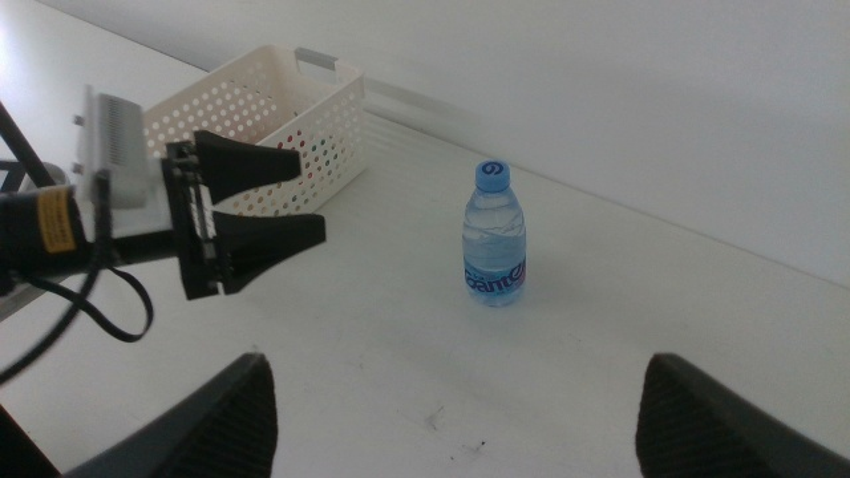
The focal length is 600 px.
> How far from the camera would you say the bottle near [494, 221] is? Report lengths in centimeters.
Along the camera's viewing axis, the bottle near [494, 221] is 55.3 centimeters out.
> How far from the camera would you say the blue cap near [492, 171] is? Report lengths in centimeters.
Along the camera's viewing axis, the blue cap near [492, 171] is 52.6 centimeters out.
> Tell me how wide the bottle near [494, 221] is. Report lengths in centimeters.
The real width of the bottle near [494, 221] is roughly 5.9 centimeters.
